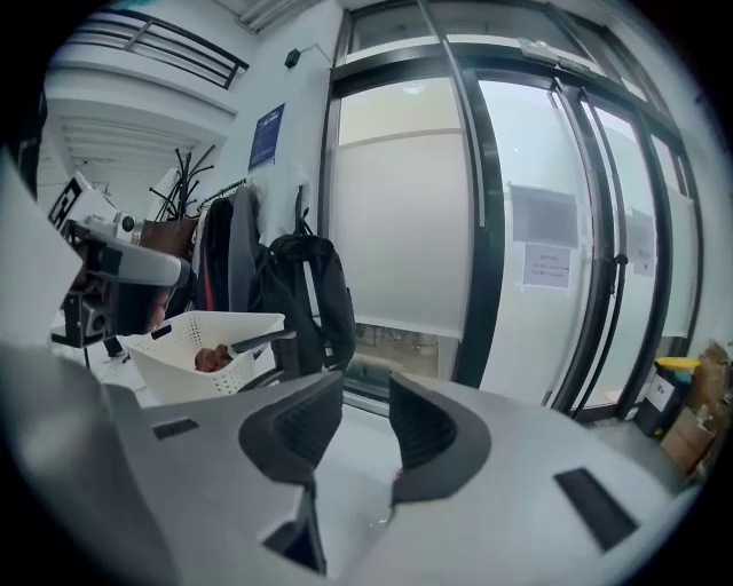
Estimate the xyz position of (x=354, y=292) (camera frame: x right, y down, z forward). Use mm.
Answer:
(-72, 15, 1154)

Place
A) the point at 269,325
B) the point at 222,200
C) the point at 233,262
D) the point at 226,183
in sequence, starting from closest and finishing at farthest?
the point at 269,325
the point at 233,262
the point at 222,200
the point at 226,183

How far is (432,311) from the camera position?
96.3 cm

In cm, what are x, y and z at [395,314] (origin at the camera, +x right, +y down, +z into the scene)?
(19.0, 15.0, 105.9)

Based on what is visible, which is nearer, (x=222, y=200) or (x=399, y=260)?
(x=222, y=200)

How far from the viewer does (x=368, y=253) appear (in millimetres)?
1067

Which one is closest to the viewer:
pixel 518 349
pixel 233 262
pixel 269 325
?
pixel 269 325

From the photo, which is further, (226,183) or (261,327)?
(226,183)

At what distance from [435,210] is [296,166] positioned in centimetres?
73.5

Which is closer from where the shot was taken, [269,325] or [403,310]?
[269,325]

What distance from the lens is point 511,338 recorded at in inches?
30.80

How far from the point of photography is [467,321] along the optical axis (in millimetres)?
838

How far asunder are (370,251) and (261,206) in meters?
0.66

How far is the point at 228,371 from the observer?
19.2 cm

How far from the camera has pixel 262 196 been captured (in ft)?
2.35

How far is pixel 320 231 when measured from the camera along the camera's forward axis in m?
1.13

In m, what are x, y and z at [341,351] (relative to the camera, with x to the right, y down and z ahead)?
(-0.082, 0.217, 0.583)

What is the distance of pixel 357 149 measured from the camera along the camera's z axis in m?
0.98

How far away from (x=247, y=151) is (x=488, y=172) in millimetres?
1560

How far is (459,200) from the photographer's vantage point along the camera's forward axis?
803 mm

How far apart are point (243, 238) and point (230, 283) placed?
180 millimetres

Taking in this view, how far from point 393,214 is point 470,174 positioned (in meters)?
0.49

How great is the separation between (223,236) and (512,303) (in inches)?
56.71
